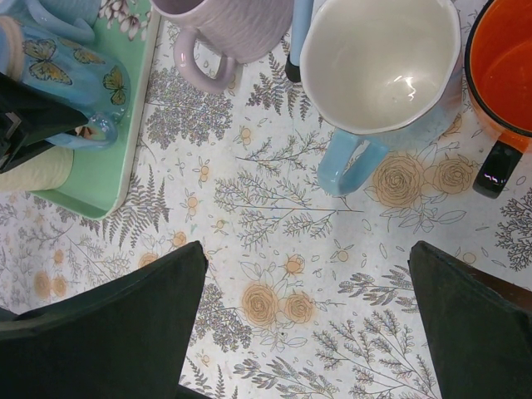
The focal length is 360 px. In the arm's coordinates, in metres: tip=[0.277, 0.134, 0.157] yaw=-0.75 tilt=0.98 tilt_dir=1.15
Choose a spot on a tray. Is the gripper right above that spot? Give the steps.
Tray: at (93, 191)
Where the gripper would land: (393, 230)
Offset right in the image: about -0.368 m
Offset up in the image: about 0.044 m
Image right, in the arm's axes = (cos(yaw), sin(yaw)) = (cos(-0.75), sin(-0.75)) = (0.732, -0.682)
Image up, in the arm's axes = (-sin(yaw), cos(yaw)) = (0.682, 0.732)
Move = offset right * image right + offset up * image up = -0.368 * (0.732, -0.682) + 0.044 * (0.682, 0.732) = (-0.239, 0.283) m
Target = tip + move = (0.277, 0.134) + (-0.239, 0.283) = (0.038, 0.417) m
Length of the move = sqrt((-0.239)^2 + 0.283^2) = 0.370 m
Lined up (within 0.02 m)? 0.370 >= 0.02, so no
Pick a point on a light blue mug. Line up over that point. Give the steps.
Light blue mug: at (78, 76)
Where the gripper would land: (393, 230)
Offset right in the image: about -0.292 m
Offset up in the image: about 0.153 m
Image right, in the arm's axes = (cos(yaw), sin(yaw)) = (cos(-0.75), sin(-0.75)) = (0.732, -0.682)
Image up, in the arm's axes = (-sin(yaw), cos(yaw)) = (0.682, 0.732)
Move = offset right * image right + offset up * image up = -0.292 * (0.732, -0.682) + 0.153 * (0.682, 0.732) = (-0.109, 0.311) m
Target = tip + move = (0.277, 0.134) + (-0.109, 0.311) = (0.168, 0.445) m
Length of the move = sqrt((-0.109)^2 + 0.311^2) = 0.330 m
Lined up before moving (within 0.02 m)? 0.330 >= 0.02, so no
